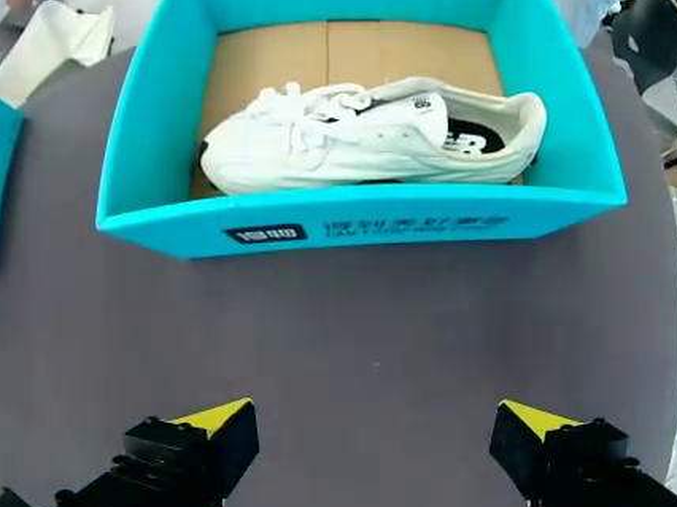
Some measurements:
In this picture, how far from the camera is pixel (96, 294)? Round it. -> 0.31 m
What's the depth to the table at (372, 339)? Round it. -> 0.30 m
What is the Euclidean distance between the table at (372, 339) and the white shoe at (372, 135)? Round it. -> 0.18 m
Guess how far pixel (522, 388) is from the lens. Round it. -> 0.29 m
For my depth test, please say which of pixel (337, 458) and pixel (413, 86) is the farther object. -> pixel (337, 458)
From the camera's point of view, which is nearer: pixel (183, 382) or the white shoe at (372, 135)? -> the white shoe at (372, 135)
Tell me whether pixel (477, 215) is closer to the camera than pixel (429, 482). -> yep
How far would I have to move to get from pixel (522, 388) to pixel (477, 215) in a straight line? Round it. -> 0.20 m
